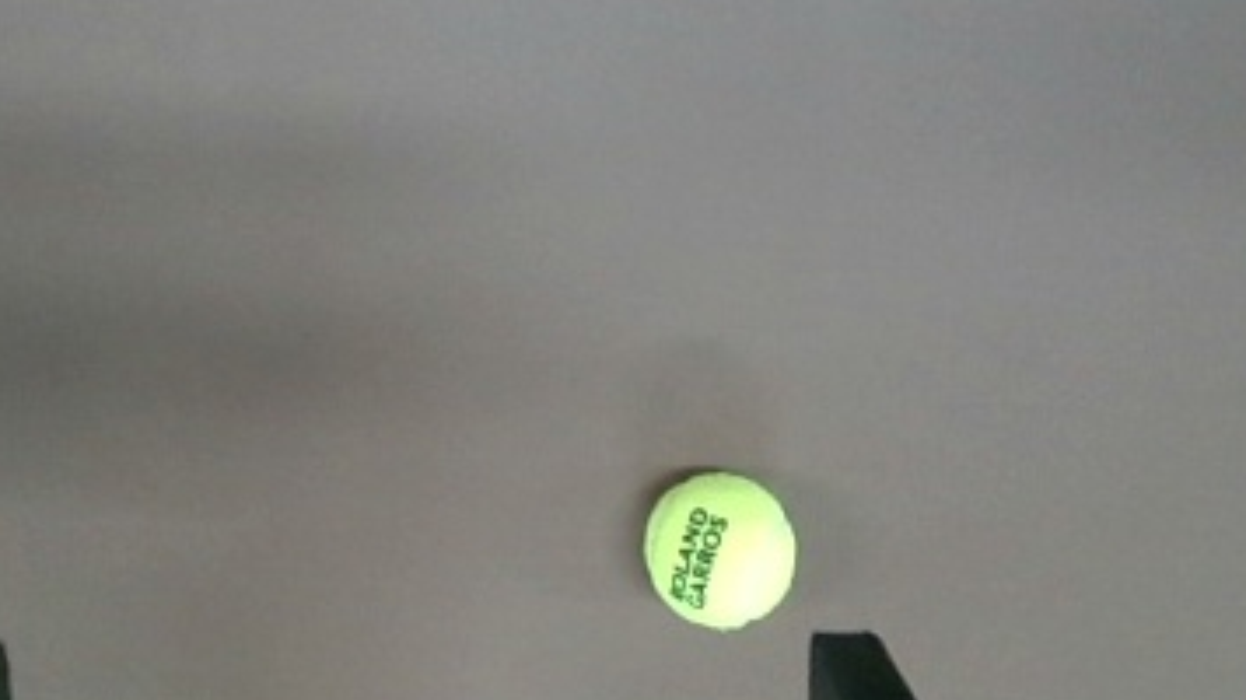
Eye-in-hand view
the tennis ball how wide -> 6.9 cm
